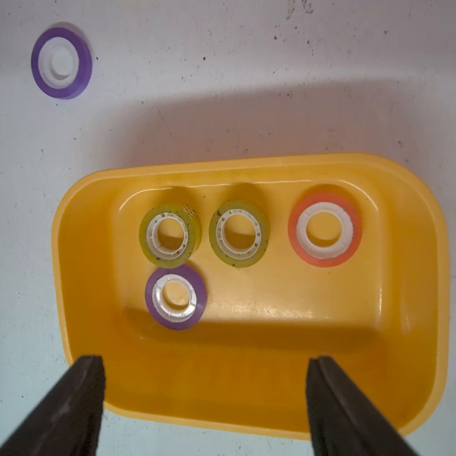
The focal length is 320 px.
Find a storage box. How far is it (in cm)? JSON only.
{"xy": [421, 264], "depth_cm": 19.6}
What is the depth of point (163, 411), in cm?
22.0
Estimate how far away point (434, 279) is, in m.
0.179
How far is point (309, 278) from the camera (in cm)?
25.2
